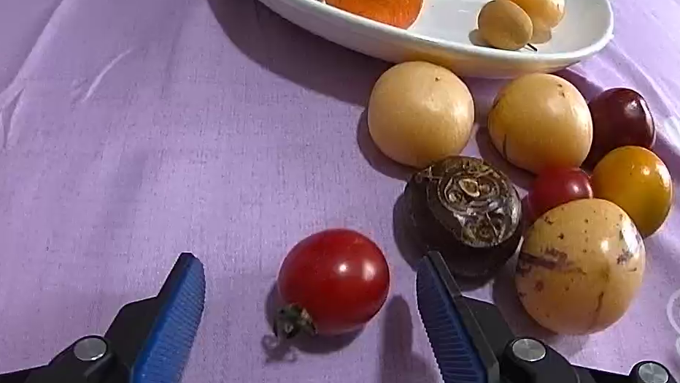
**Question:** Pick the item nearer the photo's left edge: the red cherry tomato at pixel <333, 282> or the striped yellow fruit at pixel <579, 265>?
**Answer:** the red cherry tomato

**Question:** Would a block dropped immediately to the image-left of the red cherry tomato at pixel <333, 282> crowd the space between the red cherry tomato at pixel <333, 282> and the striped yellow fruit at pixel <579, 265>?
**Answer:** no

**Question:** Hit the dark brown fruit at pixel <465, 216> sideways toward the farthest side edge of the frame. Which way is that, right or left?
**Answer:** left

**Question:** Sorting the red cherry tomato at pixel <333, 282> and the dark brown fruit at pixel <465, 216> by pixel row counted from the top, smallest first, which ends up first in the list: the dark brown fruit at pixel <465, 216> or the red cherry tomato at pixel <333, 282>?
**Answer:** the dark brown fruit

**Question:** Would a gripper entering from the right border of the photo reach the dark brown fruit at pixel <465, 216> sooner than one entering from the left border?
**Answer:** yes

